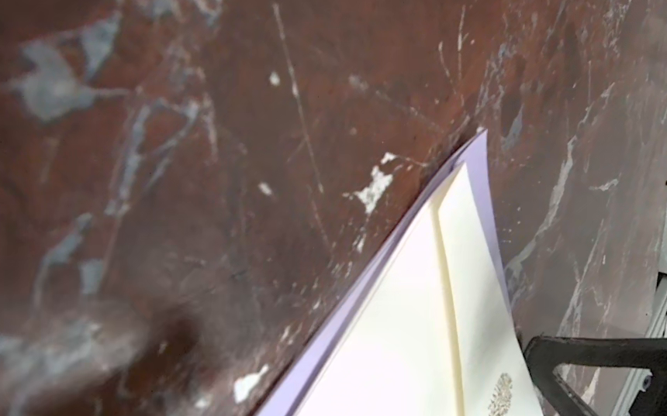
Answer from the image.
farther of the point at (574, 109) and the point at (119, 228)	The point at (574, 109)
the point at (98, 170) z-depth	7.8 centimetres
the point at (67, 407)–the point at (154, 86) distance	4.6 centimetres
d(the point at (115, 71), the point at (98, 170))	1.3 centimetres
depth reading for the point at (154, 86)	8.2 centimetres
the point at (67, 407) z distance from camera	8.0 centimetres
